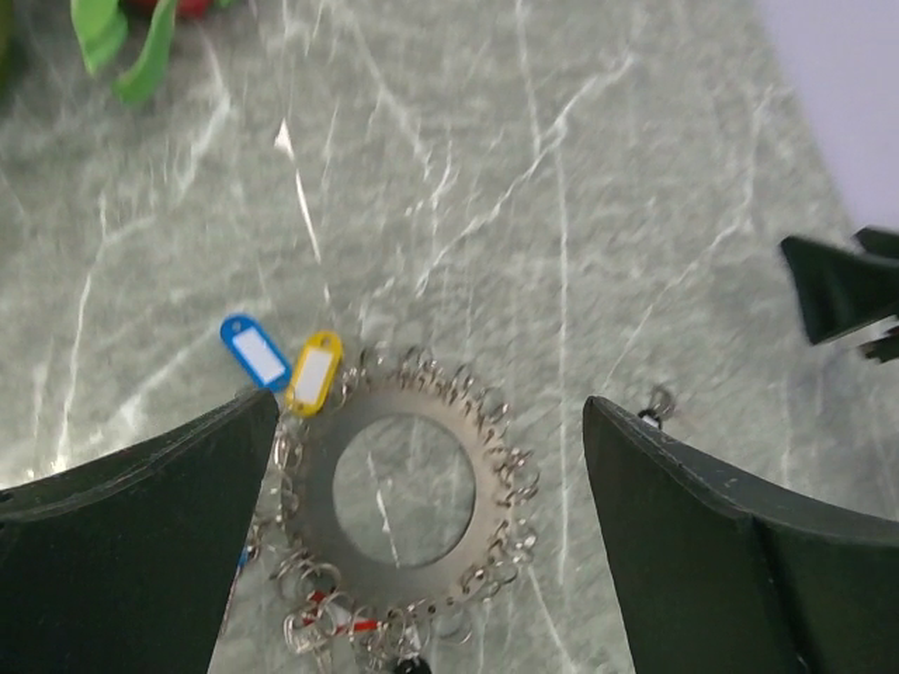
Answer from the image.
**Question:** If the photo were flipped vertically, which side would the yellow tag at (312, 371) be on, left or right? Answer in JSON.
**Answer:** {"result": "left"}

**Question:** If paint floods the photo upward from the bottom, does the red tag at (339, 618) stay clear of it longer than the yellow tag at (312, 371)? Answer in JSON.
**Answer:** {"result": "no"}

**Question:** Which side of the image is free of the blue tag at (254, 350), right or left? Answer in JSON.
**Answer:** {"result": "right"}

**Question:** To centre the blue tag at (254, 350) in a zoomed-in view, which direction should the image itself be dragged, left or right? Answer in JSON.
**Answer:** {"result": "right"}

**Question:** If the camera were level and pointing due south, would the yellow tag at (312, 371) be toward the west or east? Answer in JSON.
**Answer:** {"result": "east"}

